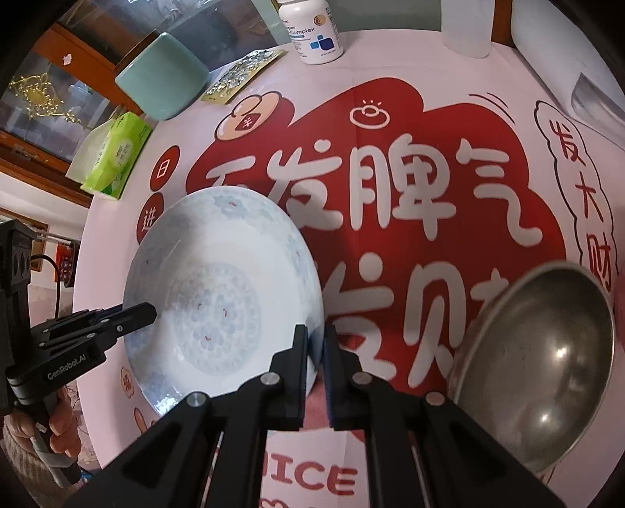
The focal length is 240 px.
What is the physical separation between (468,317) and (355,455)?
116 millimetres

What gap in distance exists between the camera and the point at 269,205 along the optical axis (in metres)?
0.135

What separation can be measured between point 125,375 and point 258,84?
1.252ft

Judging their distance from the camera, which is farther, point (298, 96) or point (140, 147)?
point (140, 147)

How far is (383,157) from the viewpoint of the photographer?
0.152 meters

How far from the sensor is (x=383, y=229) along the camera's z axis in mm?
144

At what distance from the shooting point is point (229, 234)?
0.533ft

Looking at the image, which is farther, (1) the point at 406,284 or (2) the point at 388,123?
(2) the point at 388,123

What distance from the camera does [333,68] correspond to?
184 mm

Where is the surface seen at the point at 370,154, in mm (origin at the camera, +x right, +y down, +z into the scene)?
(41, -83, 155)

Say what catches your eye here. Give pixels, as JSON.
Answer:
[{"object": "steel bowl", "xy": [547, 363]}]

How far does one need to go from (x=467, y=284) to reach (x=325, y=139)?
5.78 inches

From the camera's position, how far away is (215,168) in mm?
200

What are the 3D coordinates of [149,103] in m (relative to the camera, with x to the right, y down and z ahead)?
(-0.234, -0.237, 0.217)

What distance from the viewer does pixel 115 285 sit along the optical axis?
0.230 metres

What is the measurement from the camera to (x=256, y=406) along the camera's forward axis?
6.3 centimetres

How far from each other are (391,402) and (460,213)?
0.124 m

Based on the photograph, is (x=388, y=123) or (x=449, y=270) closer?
(x=449, y=270)
